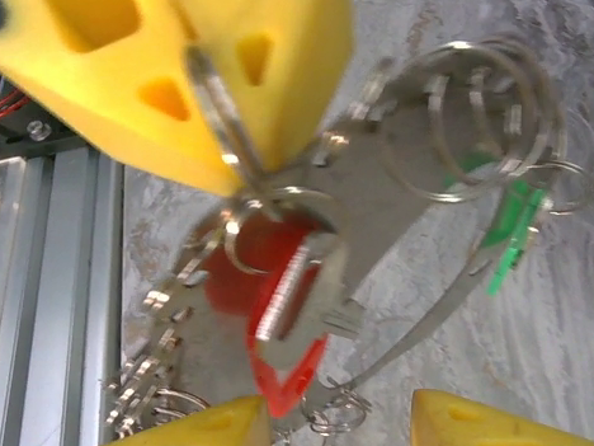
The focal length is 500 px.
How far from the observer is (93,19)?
6.7 cm

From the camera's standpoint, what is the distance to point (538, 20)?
317 millimetres

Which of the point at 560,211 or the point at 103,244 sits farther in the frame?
the point at 103,244

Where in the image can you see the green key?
(512, 230)

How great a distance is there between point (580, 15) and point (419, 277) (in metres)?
0.22

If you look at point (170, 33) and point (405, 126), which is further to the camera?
point (405, 126)

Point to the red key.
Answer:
(272,311)

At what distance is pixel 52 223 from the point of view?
0.30 metres

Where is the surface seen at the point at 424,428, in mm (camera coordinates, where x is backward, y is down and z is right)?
(-79, 33, 21)

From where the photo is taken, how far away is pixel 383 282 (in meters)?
0.24

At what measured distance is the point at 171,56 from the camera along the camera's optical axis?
62mm

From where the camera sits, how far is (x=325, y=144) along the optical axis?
76 mm

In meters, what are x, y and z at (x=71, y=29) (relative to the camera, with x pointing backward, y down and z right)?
(-0.066, -0.025, -0.029)

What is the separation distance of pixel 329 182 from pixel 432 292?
172mm

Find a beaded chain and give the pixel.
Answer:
(150,369)

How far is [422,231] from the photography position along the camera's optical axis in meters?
0.25

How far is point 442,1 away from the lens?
0.34 m

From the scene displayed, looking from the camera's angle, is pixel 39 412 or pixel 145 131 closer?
pixel 145 131

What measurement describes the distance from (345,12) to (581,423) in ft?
0.66

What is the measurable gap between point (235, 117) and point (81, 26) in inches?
0.99
